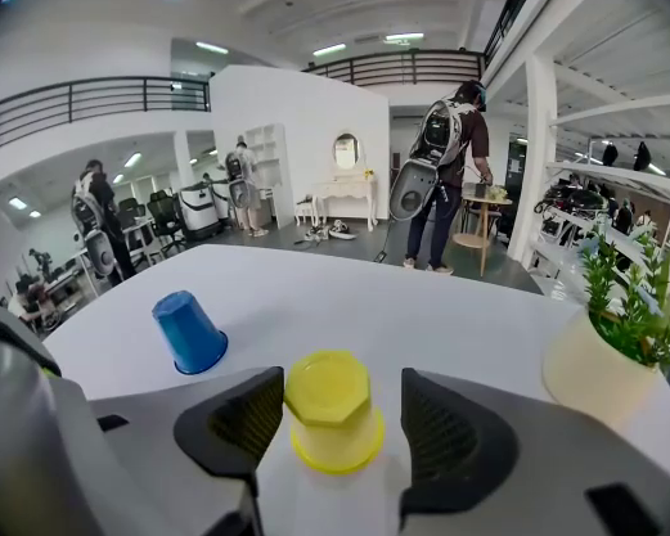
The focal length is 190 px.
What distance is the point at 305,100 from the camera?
282.5cm

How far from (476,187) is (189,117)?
5.497 meters

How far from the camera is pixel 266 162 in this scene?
3.445m

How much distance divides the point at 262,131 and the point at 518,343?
432.9 centimetres

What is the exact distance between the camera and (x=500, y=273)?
168.0 cm

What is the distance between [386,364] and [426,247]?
7.997 ft

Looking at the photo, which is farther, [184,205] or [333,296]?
[184,205]

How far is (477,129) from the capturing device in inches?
40.13

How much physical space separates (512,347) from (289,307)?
307 millimetres

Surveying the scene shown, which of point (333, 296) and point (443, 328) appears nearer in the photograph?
point (443, 328)

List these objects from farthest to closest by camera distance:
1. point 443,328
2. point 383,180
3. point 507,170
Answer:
1. point 507,170
2. point 383,180
3. point 443,328

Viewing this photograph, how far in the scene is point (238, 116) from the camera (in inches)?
129.92

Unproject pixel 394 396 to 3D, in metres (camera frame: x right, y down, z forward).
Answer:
(0.054, 0.118, 0.154)

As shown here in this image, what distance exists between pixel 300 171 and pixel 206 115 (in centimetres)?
297.9

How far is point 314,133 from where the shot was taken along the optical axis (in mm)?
3062

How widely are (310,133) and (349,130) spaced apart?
0.711 metres

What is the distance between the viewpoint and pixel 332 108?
9.106ft

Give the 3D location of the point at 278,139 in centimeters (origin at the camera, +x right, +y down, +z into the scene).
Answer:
(-106.2, -239.2, 319.8)

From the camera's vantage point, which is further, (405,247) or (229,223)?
(229,223)

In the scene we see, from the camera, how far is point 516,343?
0.177m

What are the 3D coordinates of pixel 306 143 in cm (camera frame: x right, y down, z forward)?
(-52.4, -226.2, 318.7)

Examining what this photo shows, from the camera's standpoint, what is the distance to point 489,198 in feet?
4.807

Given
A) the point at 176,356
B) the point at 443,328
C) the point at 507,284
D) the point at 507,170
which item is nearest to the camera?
the point at 176,356
